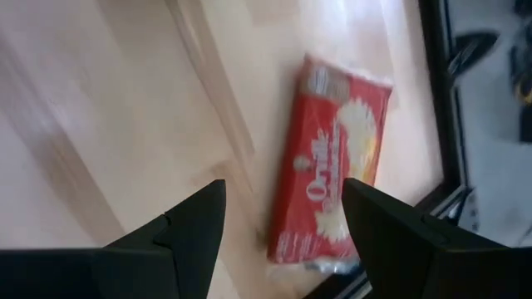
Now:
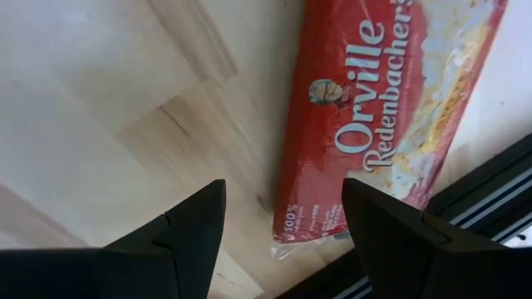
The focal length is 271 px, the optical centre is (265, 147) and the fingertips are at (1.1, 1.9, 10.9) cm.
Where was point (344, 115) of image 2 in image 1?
[311, 177]
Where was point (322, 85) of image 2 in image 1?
[300, 158]
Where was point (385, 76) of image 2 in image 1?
[331, 158]
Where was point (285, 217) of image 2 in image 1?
[277, 242]
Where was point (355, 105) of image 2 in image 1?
[316, 172]
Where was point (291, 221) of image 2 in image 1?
[281, 245]
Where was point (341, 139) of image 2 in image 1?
[309, 190]
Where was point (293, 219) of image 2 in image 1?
[282, 244]
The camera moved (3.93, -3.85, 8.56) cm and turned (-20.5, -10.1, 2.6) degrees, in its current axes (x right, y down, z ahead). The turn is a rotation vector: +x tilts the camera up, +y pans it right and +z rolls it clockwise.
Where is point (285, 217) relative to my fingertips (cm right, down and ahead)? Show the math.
In image 1: (277, 242)
Lens distortion: small
With the camera's turn undone = (277, 242) rotated by (20.5, 10.1, -2.6) degrees = (326, 141)
Parallax in y = 141 − 217 = -76 px
Pixels from centre = 141 − 147 = -6 px
Depth = (focal length × move down − pixels from centre × move ahead) ÷ parallax = (271 × (-3.85) − (-6) × 8.56) ÷ (-76) = (-1043.35 − (-51.36)) ÷ (-76) = -991.99 ÷ (-76) = 13.1 cm
Right of the camera = (x − centre x) × depth ÷ focal length = (285 − 265) × 13.1 ÷ 271 = 1.0 cm
Down from the camera = (y − centre y) × depth ÷ focal length = (217 − 147) × 13.1 ÷ 271 = 3.4 cm
Offset = (right, down, depth) − fingertips = (1.0, 3.4, 13.1) − (1.1, 1.9, 10.9) = (-0.1, 1.5, 2.2) cm
Would closing now pinch that exact spot? no
